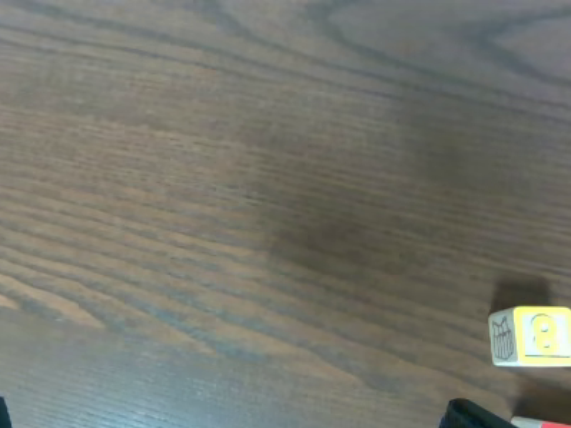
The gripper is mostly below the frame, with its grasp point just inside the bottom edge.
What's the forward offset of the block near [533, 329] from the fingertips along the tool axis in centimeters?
12.8 centimetres along the approach axis.
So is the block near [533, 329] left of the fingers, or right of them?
Should be right.
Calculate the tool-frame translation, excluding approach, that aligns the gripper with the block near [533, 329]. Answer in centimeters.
It's 16.3 centimetres to the right and 6.6 centimetres down in the gripper's frame.
